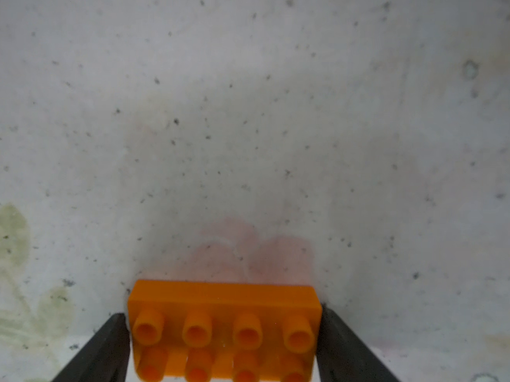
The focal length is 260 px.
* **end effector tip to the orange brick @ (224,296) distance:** 0.015 metres
